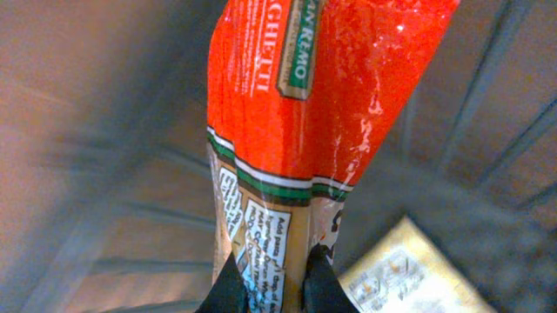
What's the length of the vector from the spot at pixel column 466, row 293 to the spot at pixel column 4, row 166?
[a] 98.1 centimeters [b] 69.4 centimeters [c] 34.8 centimeters [d] 49.1 centimeters
Answer:
c
distance from camera to the spot at pixel column 4, row 166?
[a] 9.0 centimeters [b] 17.3 centimeters
Answer:
b
Find the depth of the spot at pixel column 318, row 275.
[a] 2.2 centimeters [b] 6.5 centimeters [c] 3.8 centimeters [d] 11.1 centimeters
Answer:
b
Estimate the real-world distance between the spot at pixel column 367, row 290 and the spot at pixel column 318, row 275.
[a] 34.5 centimeters [b] 15.1 centimeters [c] 22.8 centimeters [d] 10.0 centimeters
Answer:
c
